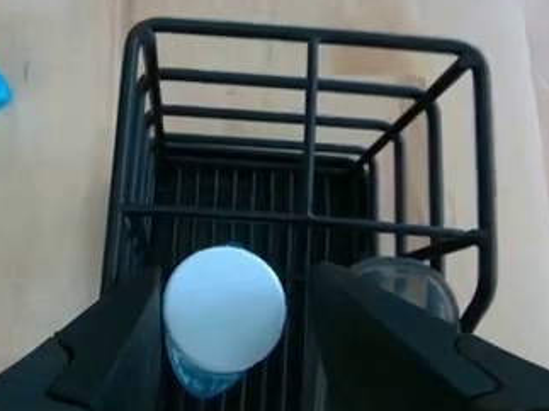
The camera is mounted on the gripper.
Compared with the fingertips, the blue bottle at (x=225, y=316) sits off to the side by 0.2in left.
